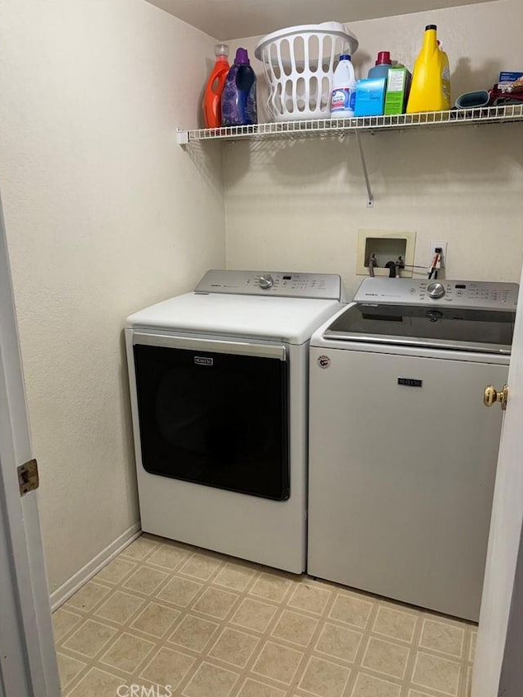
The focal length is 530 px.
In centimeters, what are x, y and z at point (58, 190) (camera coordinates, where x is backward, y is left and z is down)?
(-163, 63, -49)

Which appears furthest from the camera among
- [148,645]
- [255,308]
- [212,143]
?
[212,143]

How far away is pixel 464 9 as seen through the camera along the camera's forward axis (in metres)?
1.95

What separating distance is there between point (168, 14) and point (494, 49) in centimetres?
124

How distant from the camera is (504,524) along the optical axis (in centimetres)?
105

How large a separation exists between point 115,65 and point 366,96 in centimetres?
88

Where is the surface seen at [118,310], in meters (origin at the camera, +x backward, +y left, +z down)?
(-1.94, 0.53, -0.14)

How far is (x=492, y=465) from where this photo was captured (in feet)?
5.09

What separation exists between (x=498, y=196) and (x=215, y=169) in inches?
48.4

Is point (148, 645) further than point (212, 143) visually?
No

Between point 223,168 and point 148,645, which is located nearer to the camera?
point 148,645

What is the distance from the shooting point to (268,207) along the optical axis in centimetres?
245

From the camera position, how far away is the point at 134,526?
2156 millimetres

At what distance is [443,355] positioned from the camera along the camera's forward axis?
1.55 meters

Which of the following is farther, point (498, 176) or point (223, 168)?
point (223, 168)

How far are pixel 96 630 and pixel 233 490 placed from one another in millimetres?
624

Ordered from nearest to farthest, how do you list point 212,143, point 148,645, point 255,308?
point 148,645 → point 255,308 → point 212,143

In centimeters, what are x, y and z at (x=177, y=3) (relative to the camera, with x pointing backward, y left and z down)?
(-195, 31, -127)

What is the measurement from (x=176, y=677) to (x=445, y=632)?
0.85m

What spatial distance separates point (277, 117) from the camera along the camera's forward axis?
6.73 feet

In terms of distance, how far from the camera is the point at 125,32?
6.03ft

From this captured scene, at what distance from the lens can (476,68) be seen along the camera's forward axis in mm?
1974

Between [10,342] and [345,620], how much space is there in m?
1.43
